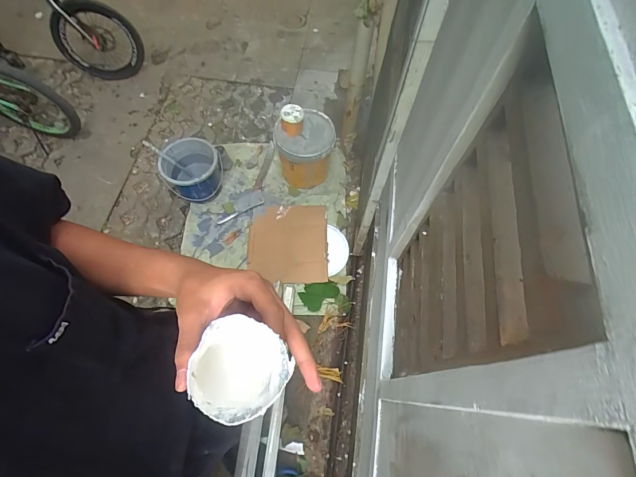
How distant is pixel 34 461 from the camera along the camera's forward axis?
23.8cm

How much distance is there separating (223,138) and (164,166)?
1.512 ft

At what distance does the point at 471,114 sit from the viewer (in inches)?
20.73

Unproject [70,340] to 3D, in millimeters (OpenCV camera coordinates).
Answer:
(-211, 87, 280)

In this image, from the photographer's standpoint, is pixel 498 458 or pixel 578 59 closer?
pixel 578 59

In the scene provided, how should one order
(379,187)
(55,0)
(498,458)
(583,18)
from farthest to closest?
1. (55,0)
2. (379,187)
3. (498,458)
4. (583,18)

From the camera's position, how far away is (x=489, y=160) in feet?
1.72

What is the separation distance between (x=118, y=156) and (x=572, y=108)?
202.8 cm

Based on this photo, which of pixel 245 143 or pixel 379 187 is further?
pixel 245 143

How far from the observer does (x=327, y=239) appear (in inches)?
66.27

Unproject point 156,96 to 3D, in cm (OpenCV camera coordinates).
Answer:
(-93.1, -81.8, 190.1)

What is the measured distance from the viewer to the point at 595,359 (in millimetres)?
219

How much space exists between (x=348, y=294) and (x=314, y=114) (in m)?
0.90

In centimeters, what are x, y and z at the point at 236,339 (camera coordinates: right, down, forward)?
(-6.4, 7.9, 26.0)

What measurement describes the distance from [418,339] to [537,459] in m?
0.45

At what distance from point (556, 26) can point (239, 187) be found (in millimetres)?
1581

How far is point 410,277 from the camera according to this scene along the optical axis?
0.87 meters

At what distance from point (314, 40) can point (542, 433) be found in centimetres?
259.9

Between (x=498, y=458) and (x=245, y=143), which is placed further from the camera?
(x=245, y=143)

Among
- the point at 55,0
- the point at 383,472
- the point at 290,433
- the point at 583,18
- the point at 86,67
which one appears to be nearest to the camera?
the point at 583,18

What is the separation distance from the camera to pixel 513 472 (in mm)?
295

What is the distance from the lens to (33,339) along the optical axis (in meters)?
0.25

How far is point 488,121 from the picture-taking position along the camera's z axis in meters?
0.51
